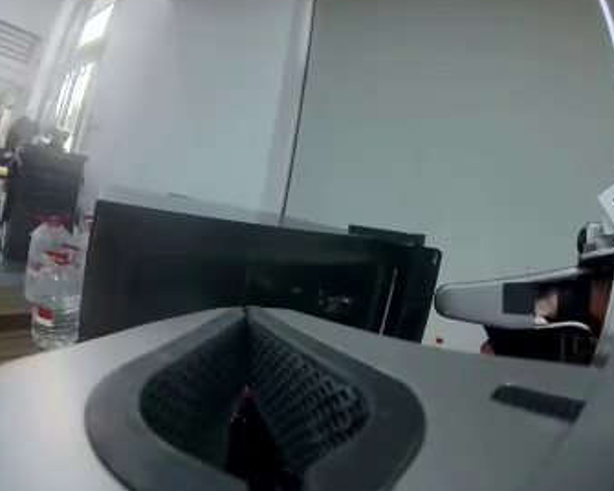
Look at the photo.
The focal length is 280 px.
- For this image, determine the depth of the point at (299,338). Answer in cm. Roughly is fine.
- 10 cm.
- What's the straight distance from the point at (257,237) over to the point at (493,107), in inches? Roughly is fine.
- 65 in.
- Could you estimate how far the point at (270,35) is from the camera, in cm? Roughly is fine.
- 148 cm.
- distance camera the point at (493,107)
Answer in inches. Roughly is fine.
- 51 in.
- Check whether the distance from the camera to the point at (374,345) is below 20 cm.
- Yep.
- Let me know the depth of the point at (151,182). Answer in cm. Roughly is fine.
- 188 cm.
